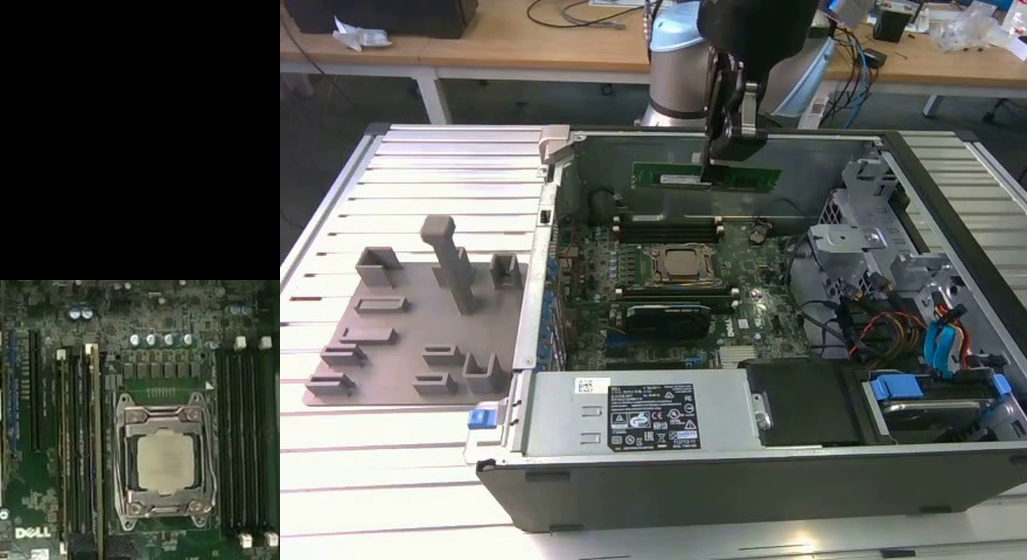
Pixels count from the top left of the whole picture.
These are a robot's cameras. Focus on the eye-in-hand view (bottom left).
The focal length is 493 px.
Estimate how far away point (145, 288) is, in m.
0.378
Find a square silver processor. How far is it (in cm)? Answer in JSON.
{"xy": [165, 461], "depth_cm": 36.6}
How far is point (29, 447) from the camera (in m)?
0.366
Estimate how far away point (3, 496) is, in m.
0.332
